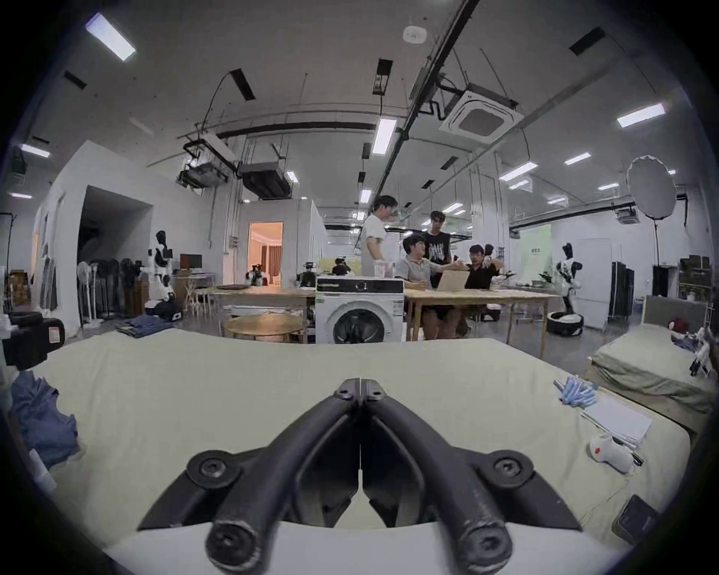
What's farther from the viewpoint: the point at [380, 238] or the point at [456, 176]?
Between the point at [456, 176] and the point at [380, 238], the one that lies farther from the camera is the point at [456, 176].
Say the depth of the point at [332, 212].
Measured from the camera, the point at [332, 212] is 29.7 feet away.
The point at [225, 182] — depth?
The distance between the camera and the point at [225, 182] comes out to 15.8 feet.
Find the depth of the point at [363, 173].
The camera sees the point at [363, 173] at a depth of 26.9 feet.
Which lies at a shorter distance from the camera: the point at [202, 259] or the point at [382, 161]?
Between the point at [382, 161] and the point at [202, 259], the nearer to the camera turns out to be the point at [202, 259].
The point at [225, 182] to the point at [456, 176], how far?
The estimated distance from the point at [456, 176] to the point at [225, 182] is 23.5 feet.
